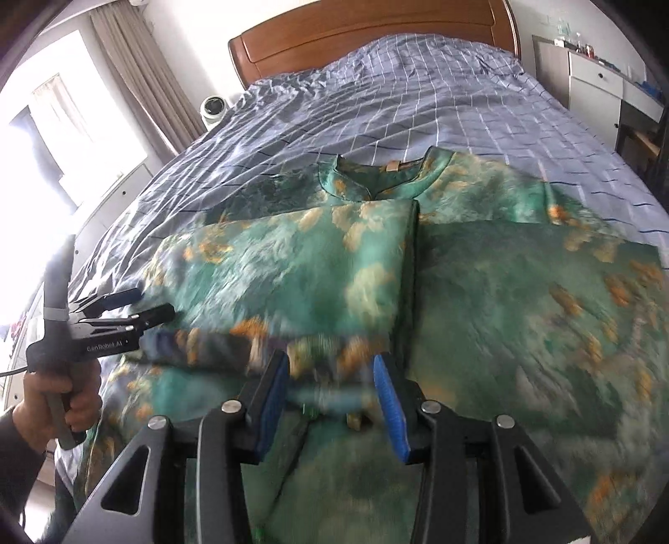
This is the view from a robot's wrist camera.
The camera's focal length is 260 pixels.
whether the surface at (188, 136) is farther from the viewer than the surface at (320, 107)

Yes.

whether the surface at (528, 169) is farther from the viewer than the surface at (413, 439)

Yes.

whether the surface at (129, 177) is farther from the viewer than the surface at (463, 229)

Yes.

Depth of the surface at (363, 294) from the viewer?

In this image, the depth of the surface at (363, 294) is roughly 6 inches.

